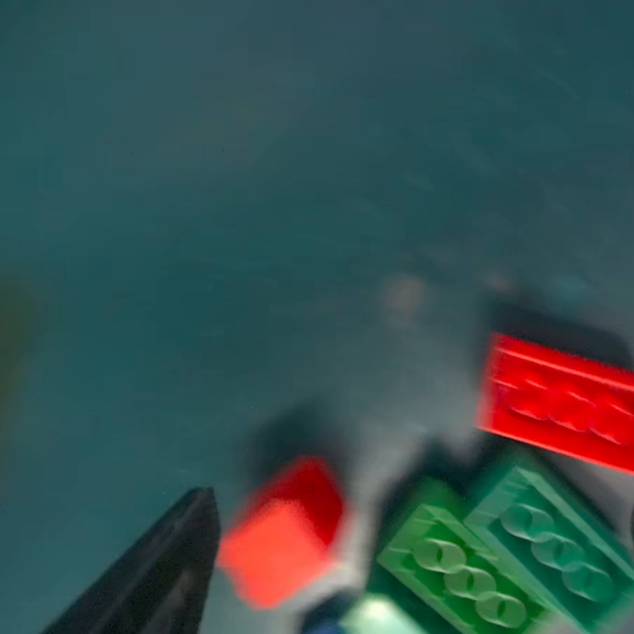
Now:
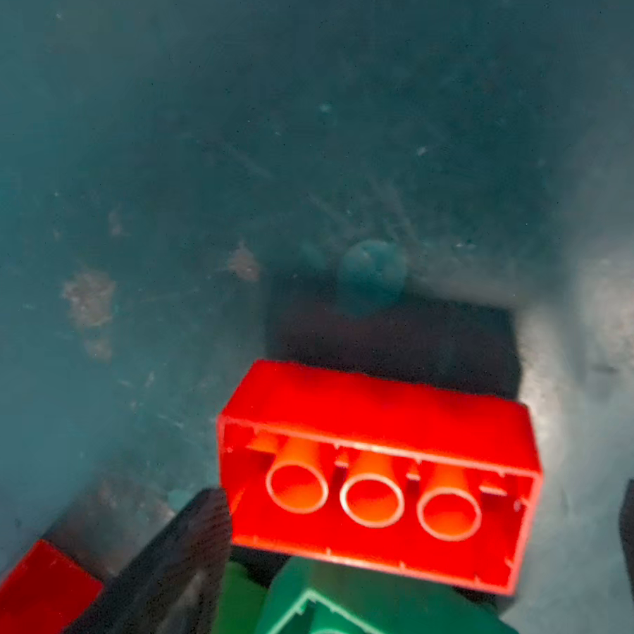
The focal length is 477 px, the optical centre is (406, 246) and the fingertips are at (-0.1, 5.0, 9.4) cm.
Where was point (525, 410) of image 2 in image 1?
out of view
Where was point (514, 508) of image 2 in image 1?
out of view
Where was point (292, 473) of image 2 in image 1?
[527, 388]
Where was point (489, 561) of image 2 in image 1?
[632, 456]
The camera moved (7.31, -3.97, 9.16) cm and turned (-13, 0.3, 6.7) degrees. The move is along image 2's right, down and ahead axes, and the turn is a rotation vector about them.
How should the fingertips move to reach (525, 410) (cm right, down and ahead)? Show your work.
Match in image 1: out of view, so can't triangulate
Depth by eye ≈ 10.2 cm
Right of the camera ≈ 2.6 cm
Down from the camera ≈ 3.3 cm
Offset = (right, down, depth) - fingertips = (2.6, 3.3, 10.2) - (-0.1, 5.0, 9.4) = (2.7, -1.7, 0.8) cm
Between the fingers? maybe
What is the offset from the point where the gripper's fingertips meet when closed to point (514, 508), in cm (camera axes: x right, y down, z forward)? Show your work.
Match in image 1: out of view, so can't triangulate
Depth by eye ≈ 9.7 cm
Right of the camera ≈ 2.2 cm
Down from the camera ≈ 5.0 cm
Offset = (right, down, depth) - fingertips = (2.2, 5.0, 9.7) - (-0.1, 5.0, 9.4) = (2.3, 0.0, 0.3) cm
Between the fingers? maybe
